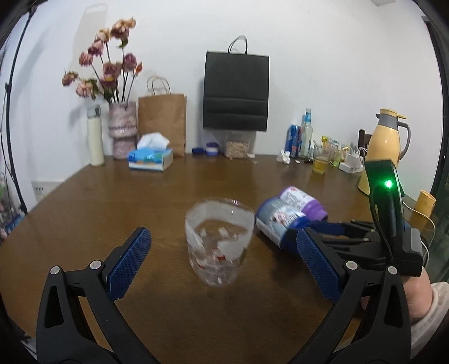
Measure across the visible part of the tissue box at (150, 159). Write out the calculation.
Actual span ≈ 7.0 cm
Edge pixels: (150, 170), (151, 148)
Span in the image = √((151 − 150)² + (170 − 148)²) = 22 px
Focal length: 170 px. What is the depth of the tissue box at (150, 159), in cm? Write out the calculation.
Depth = focal length × actual span ÷ span in the image = 170 × 7.0 ÷ 22 = 54.1 cm
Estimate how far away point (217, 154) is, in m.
0.741
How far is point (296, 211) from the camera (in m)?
0.229
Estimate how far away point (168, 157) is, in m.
0.562
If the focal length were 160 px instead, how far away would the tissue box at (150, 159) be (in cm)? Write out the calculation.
Depth = focal length × actual span ÷ span in the image = 160 × 7.0 ÷ 22 = 50.9 cm
